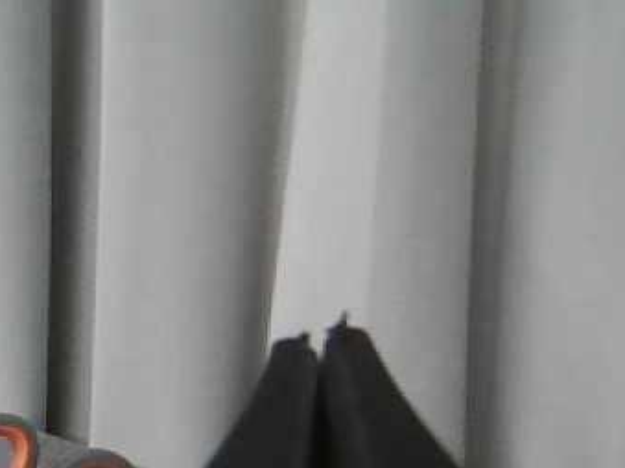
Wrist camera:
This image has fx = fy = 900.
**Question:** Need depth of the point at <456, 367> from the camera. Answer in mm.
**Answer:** 502mm

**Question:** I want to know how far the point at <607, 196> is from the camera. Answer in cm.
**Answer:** 46.6cm

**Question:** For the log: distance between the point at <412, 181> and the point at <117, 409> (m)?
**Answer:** 0.263m

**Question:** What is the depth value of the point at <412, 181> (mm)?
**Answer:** 461mm

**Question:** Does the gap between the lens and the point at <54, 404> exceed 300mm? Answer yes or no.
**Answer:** yes

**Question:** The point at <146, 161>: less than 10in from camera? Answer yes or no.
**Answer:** no

